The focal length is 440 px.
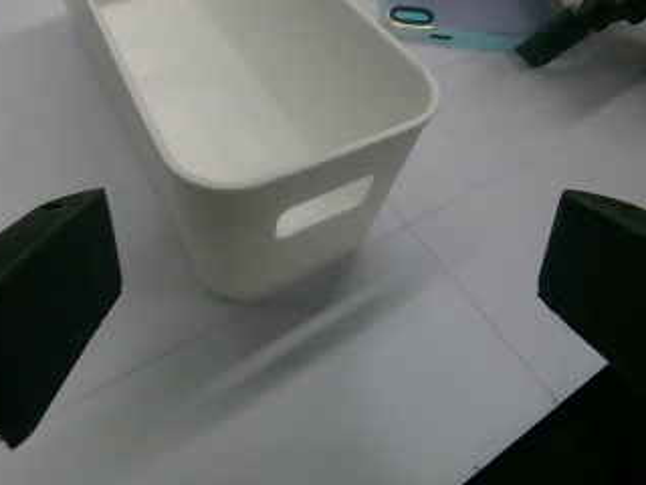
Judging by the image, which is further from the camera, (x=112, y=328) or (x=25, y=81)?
(x=25, y=81)

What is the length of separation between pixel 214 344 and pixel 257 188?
9.6 centimetres

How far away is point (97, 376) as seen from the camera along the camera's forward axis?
17.9cm

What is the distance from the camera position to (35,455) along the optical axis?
0.162m

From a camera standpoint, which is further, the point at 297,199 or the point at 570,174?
the point at 570,174

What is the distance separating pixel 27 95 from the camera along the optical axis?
0.832ft

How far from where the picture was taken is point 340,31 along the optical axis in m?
0.190

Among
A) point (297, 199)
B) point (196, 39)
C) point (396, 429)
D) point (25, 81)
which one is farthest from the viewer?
point (196, 39)

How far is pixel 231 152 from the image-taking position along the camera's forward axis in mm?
250

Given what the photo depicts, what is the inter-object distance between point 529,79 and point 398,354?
231mm

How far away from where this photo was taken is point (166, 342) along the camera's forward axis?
0.191 metres

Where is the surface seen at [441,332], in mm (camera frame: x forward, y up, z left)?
(210, -42, -55)

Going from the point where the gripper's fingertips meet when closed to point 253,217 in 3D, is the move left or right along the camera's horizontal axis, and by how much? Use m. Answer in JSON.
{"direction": "left", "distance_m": 0.021}

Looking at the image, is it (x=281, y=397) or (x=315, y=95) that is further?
(x=315, y=95)

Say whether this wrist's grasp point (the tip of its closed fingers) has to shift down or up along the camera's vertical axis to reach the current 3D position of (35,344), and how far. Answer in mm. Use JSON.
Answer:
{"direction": "down", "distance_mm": 20}

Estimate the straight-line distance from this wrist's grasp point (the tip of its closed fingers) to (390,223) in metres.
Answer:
0.135

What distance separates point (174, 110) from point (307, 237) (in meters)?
0.142

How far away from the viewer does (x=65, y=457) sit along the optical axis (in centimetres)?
16.3

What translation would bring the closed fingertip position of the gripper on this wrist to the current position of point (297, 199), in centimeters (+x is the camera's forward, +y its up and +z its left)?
(3.5, 1.0, 0.8)

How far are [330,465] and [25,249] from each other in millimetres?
149

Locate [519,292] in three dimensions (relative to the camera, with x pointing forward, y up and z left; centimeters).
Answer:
(22.6, -2.5, -9.9)

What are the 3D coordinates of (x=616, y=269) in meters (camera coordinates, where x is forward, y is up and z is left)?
(0.076, -0.005, -0.050)

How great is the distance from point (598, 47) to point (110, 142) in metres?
0.363

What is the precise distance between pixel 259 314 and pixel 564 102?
0.844ft

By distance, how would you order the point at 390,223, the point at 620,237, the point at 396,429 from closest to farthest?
the point at 620,237 < the point at 396,429 < the point at 390,223

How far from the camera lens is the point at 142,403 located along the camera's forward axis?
177 millimetres

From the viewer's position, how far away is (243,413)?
7.07 inches
